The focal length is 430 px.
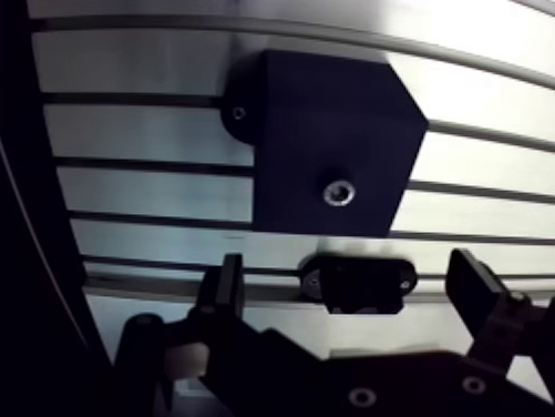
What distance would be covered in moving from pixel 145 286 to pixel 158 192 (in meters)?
0.106

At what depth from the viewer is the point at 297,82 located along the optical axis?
197 mm

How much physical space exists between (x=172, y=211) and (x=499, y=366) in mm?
254

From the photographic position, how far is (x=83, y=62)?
0.223m

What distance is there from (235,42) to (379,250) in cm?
20.1

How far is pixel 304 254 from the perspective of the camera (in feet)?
1.107

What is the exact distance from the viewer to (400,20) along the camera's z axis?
21.5 cm

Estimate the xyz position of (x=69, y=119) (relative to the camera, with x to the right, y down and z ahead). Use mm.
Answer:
(-134, -58, 247)

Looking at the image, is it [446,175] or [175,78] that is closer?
[175,78]

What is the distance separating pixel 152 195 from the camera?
0.292 meters

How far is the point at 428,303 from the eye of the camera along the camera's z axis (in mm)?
381

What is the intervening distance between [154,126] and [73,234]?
128 millimetres

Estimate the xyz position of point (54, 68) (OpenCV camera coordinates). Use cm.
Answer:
(-13.5, -8.5, 22.2)

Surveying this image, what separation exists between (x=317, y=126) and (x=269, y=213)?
54 mm

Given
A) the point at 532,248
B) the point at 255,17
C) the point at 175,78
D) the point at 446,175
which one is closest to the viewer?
the point at 255,17

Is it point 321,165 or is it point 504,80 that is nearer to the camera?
point 321,165

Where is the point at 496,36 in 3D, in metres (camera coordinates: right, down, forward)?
(0.134, -0.105, 0.219)

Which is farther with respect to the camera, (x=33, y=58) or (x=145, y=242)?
(x=145, y=242)

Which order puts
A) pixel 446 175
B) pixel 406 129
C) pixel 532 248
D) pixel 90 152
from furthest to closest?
1. pixel 532 248
2. pixel 446 175
3. pixel 90 152
4. pixel 406 129

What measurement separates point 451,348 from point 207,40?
1.352 feet

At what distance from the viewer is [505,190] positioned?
0.993ft

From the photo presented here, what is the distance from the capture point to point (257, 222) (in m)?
0.218

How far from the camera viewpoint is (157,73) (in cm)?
23.2
